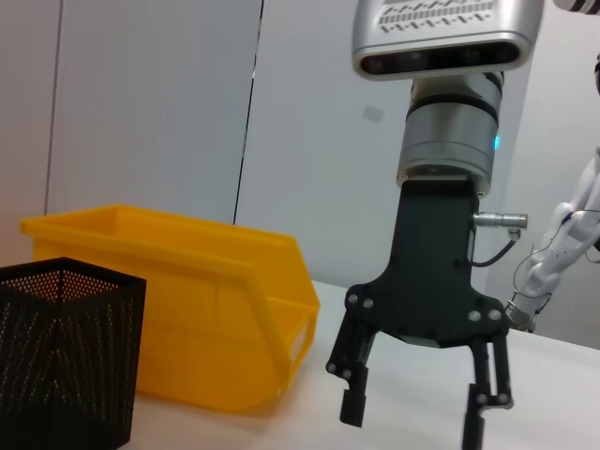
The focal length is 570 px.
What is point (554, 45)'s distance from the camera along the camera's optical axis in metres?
2.25

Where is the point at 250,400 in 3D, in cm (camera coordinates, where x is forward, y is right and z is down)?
(42.5, -3.2, 12.9)

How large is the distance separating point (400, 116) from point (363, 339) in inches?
23.06

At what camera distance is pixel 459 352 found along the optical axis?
65.4 cm

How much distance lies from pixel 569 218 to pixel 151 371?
5.602 ft

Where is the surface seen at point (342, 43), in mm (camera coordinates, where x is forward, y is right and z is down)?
(856, 72, -275)

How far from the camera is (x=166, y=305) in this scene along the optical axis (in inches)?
16.62

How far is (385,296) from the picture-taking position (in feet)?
0.99

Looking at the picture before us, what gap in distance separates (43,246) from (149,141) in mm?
278

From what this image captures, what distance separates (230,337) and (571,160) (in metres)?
2.24

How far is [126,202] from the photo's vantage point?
66.9cm

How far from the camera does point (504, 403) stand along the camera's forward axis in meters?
0.28

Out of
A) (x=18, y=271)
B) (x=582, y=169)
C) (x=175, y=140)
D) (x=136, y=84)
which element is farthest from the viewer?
(x=582, y=169)

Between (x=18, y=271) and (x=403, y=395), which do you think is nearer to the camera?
(x=18, y=271)

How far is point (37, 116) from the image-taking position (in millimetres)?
526

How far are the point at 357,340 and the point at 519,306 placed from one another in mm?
1779

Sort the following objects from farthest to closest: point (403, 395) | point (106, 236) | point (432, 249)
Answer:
point (403, 395)
point (106, 236)
point (432, 249)

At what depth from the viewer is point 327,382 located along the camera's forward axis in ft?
1.71

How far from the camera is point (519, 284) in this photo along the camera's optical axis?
6.338 ft

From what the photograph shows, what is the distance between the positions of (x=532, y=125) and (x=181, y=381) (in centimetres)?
222.0

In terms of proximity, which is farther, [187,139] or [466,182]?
[187,139]

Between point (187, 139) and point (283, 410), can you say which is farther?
point (187, 139)

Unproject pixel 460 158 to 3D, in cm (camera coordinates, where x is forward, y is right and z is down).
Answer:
(30.1, 8.7, -3.6)
